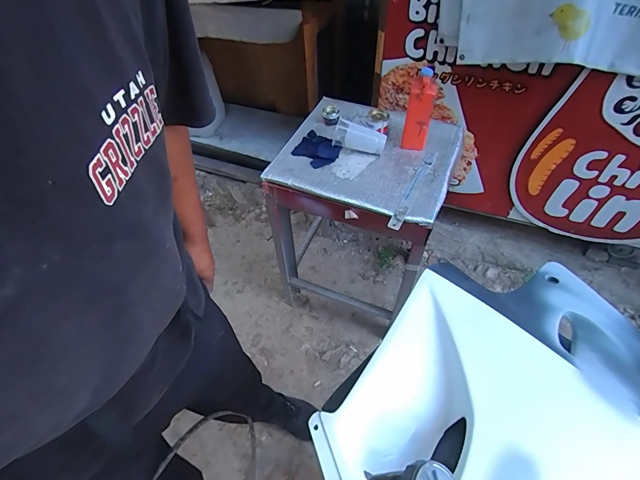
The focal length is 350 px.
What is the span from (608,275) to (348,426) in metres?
1.474

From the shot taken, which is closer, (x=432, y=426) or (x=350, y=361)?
(x=432, y=426)

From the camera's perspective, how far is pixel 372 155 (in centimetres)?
104.1

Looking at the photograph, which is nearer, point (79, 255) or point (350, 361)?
point (79, 255)

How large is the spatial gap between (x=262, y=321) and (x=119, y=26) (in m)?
1.393

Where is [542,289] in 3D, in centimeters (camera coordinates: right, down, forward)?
(39.1, 8.7, 60.8)

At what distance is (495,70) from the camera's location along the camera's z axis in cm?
108.5

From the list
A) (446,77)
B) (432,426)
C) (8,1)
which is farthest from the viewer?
(446,77)

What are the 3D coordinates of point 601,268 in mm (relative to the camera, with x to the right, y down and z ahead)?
(1179, 122, 1451)

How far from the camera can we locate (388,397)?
1.786 ft

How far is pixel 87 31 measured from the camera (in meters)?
0.195

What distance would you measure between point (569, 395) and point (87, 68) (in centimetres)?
64.1

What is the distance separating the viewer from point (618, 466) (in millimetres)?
421

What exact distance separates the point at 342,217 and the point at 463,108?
69.9cm

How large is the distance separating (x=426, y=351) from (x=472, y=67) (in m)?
0.965

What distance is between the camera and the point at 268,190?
1.024m

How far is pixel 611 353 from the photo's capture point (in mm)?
524

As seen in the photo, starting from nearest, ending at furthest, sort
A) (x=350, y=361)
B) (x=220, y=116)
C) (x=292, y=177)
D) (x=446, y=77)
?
(x=292, y=177)
(x=446, y=77)
(x=350, y=361)
(x=220, y=116)

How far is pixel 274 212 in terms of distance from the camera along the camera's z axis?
1093mm

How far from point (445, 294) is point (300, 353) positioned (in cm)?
89.4

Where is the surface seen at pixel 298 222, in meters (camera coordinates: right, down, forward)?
(-0.114, -0.095, 1.855)

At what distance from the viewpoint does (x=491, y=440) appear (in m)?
0.475

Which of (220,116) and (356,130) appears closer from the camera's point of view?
(356,130)
